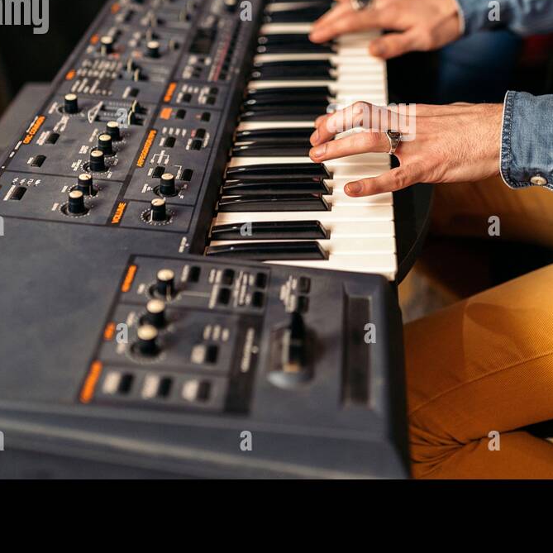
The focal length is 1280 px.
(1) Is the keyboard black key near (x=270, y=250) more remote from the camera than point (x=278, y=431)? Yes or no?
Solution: Yes.
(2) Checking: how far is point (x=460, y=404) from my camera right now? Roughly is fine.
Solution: About 113 centimetres.
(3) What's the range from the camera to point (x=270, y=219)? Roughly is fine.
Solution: About 106 centimetres.
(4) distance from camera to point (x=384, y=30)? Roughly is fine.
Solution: About 138 centimetres.
